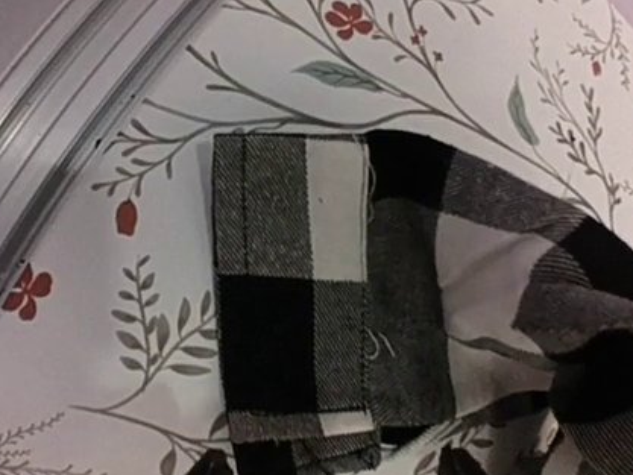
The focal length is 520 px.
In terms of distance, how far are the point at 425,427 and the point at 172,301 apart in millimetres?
88

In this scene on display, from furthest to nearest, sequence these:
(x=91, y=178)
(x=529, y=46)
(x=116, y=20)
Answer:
(x=529, y=46)
(x=116, y=20)
(x=91, y=178)

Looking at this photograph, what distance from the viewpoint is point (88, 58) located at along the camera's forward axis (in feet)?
0.501

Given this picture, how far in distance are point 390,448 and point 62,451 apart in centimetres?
9.9

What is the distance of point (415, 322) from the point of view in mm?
154

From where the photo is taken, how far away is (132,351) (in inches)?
5.40

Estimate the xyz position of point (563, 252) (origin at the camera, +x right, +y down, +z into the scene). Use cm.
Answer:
(5.8, 0.4, 11.3)

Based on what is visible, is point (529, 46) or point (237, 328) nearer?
point (237, 328)

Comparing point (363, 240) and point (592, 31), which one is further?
point (592, 31)

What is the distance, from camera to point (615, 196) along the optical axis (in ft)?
0.633

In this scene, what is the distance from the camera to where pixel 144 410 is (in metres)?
0.136

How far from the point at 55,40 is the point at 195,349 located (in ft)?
0.373

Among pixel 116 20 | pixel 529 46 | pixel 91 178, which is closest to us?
pixel 91 178

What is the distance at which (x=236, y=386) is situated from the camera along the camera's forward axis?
141 mm

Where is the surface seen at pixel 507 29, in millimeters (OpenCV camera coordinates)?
(76, -82, 184)

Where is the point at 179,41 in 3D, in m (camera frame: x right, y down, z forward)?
(-0.044, -0.062, 0.152)

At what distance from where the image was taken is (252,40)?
15.4 centimetres

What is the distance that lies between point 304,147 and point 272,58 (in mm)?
32

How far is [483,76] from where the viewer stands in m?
0.177

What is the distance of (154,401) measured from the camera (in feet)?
0.451

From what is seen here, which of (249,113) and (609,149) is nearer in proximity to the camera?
(249,113)

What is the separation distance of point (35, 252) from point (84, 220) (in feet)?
0.056
